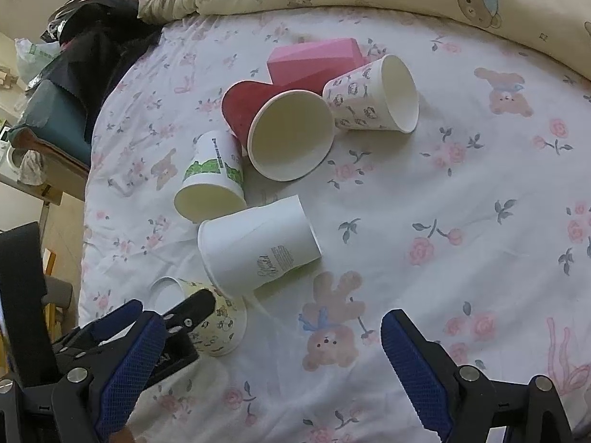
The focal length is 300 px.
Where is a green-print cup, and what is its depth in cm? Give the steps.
Location: (211, 192)
Endpoints: (183, 179), (242, 172)
Size in the image = √((242 − 183)² + (179 − 172)²) = 59 px
Physical size ≈ 5.5 cm
Distance from the camera = focal length × physical size / size in the image = 300 × 5.5 / 59 = 28.0 cm
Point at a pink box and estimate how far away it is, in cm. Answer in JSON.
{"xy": [304, 65], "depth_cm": 26.9}
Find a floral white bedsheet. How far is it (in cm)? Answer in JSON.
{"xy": [511, 224], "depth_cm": 16.1}
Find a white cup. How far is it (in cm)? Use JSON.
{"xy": [376, 95], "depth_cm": 20.3}
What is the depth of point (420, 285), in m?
0.190
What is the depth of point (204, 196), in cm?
26.4
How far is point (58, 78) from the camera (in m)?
0.509
